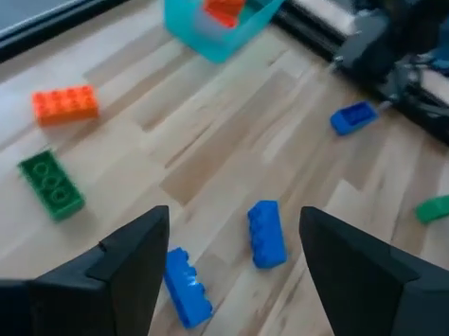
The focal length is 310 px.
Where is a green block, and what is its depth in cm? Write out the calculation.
Location: (62, 199)
Opposite edges: (33, 156), (72, 214)
Span in the image = √((72 − 33)² + (214 − 156)²) = 70 px
True span ≈ 6.8 cm
Depth = focal length × true span ÷ span in the image = 310 × 6.8 ÷ 70 = 30.1 cm
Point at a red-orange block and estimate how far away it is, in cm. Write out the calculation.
Location: (65, 105)
Opposite edges: (63, 89), (67, 122)
Span in the image = √((67 − 63)² + (122 − 89)²) = 33 px
True span ≈ 3.7 cm
Depth = focal length × true span ÷ span in the image = 310 × 3.7 ÷ 33 = 34.8 cm
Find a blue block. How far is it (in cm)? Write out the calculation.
Location: (270, 256)
Opposite edges: (262, 200), (271, 267)
Span in the image = √((271 − 262)² + (267 − 200)²) = 68 px
True span ≈ 6.7 cm
Depth = focal length × true span ÷ span in the image = 310 × 6.7 ÷ 68 = 30.5 cm
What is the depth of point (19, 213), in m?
0.285
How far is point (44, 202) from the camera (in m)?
0.276
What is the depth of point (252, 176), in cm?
37.5
